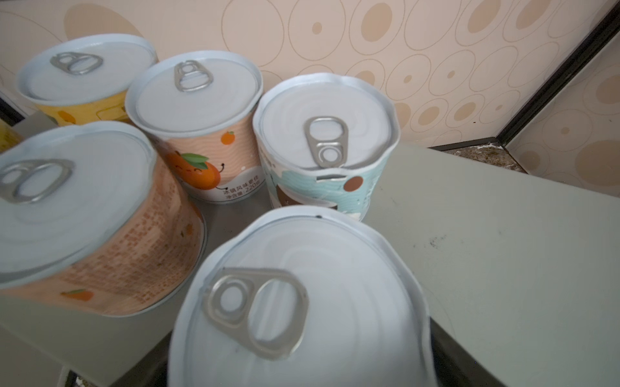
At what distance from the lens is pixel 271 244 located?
0.248ft

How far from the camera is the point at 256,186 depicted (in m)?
0.159

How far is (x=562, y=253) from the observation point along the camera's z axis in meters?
0.137

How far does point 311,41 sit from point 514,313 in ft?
1.456

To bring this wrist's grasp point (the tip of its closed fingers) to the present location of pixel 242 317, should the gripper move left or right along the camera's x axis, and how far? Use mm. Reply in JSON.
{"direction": "left", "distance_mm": 18}

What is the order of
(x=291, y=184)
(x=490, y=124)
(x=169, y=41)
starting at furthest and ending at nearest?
(x=490, y=124) > (x=169, y=41) > (x=291, y=184)

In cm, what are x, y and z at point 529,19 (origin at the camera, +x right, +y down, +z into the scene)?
(46.5, -34.2, 45.5)

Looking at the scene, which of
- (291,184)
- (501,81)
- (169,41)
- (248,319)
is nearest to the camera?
(248,319)

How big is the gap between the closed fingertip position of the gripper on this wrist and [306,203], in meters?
0.050

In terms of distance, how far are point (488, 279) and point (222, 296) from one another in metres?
0.148

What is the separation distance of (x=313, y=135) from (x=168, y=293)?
0.113m

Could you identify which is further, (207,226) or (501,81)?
(501,81)

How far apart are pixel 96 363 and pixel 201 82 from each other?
0.487 feet

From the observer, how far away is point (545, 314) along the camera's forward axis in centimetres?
11.9

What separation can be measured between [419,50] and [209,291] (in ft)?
1.857

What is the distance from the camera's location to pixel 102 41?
152 millimetres

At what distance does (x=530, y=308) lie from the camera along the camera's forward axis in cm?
12.0

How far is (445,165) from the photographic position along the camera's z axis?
0.574 feet

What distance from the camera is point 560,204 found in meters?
0.156

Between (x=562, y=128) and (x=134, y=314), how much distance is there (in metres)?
0.954

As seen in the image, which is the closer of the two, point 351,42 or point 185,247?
point 185,247

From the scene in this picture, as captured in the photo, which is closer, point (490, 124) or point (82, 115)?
point (82, 115)

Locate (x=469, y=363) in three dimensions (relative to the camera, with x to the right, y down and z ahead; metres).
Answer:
(0.047, 0.046, 0.063)

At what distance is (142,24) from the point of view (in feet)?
1.085

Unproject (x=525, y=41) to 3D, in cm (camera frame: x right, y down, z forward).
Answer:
(49.4, -32.3, 49.1)

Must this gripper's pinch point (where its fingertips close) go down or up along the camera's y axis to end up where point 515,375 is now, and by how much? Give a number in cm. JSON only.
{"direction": "down", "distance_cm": 3.2}

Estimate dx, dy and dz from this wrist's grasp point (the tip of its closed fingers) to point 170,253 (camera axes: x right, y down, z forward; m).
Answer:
(-0.067, -0.023, 0.014)
